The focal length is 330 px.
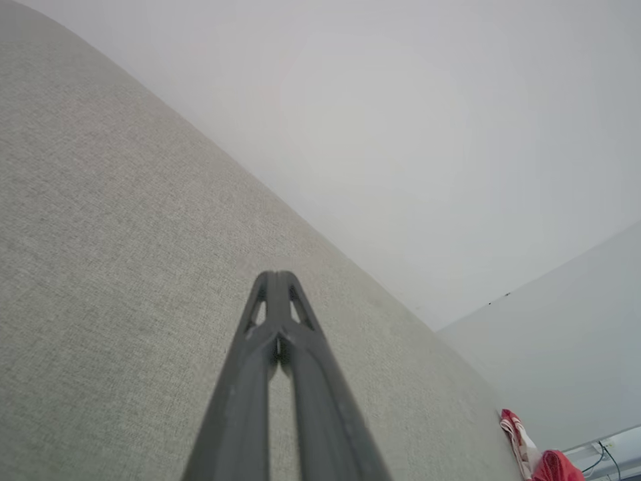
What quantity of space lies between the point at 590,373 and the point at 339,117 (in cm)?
109.5

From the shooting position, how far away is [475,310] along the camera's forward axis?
34.10 inches

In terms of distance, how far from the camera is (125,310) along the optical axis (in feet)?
0.60

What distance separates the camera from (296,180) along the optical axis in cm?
63.7

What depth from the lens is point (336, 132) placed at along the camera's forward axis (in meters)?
0.59

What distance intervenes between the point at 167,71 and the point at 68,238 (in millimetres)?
443

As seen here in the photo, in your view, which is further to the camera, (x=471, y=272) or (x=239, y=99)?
(x=471, y=272)

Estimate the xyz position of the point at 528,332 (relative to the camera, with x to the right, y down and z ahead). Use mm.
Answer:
(551, 244, 942)

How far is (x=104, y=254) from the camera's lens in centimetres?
19.2

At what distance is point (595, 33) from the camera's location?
494mm

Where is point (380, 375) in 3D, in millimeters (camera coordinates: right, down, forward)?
(60, 136, 343)

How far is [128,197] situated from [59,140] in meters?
0.07

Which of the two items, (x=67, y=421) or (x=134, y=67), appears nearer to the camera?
(x=67, y=421)

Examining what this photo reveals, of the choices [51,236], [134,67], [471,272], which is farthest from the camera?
[471,272]

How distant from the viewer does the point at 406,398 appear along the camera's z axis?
356 millimetres

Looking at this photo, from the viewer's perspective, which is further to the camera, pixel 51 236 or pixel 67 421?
pixel 51 236

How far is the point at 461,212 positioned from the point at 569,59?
0.29 m

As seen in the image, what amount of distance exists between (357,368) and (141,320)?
0.21m

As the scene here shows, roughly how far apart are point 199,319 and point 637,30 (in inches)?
27.52

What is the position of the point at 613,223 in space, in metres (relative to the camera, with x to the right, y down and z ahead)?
(0.592, -0.035, 0.717)

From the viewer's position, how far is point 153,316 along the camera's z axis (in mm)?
194

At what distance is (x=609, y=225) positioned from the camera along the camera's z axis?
2.360 ft

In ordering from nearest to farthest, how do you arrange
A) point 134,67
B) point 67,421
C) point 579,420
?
point 67,421 < point 134,67 < point 579,420
